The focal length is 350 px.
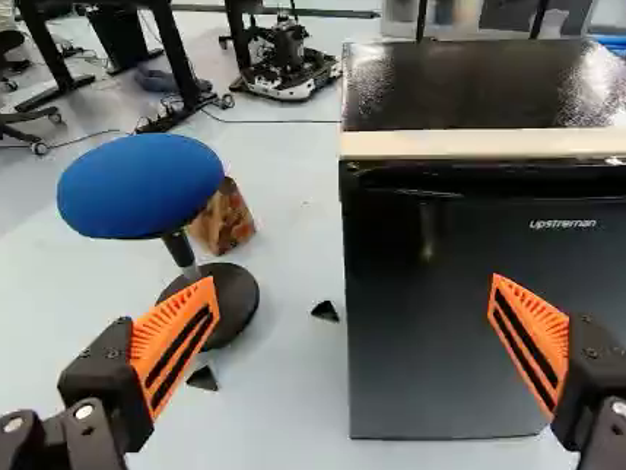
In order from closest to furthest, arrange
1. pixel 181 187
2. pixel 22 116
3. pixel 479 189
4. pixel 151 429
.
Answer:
pixel 151 429, pixel 479 189, pixel 181 187, pixel 22 116

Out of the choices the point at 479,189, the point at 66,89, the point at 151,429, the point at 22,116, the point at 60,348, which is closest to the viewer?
the point at 151,429

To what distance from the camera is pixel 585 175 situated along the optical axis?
0.306m

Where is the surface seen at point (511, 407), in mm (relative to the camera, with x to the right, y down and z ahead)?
(404, 351, 690)

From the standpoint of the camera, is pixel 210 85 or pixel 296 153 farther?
pixel 210 85

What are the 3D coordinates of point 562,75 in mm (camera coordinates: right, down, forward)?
(353, -226, 441)

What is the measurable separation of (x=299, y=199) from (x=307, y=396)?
81.6 centimetres

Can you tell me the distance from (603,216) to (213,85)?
8.668 feet

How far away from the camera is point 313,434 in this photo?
0.883 metres

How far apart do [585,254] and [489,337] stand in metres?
0.193

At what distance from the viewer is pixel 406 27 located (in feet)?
9.808

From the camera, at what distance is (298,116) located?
6.829ft

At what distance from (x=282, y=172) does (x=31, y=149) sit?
1.460 meters

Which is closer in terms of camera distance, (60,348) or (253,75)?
(60,348)

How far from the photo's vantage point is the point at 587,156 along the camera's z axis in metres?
0.311

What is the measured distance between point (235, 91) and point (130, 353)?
8.392 feet

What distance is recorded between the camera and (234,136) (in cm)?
197.1

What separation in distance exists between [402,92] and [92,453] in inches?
17.71

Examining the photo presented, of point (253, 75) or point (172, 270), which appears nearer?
point (172, 270)

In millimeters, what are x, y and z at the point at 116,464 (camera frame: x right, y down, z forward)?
(-51, 60, 100)

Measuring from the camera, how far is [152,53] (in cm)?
305.0

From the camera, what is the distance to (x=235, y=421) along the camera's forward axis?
3.034 feet

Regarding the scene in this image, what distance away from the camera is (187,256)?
2.953 feet
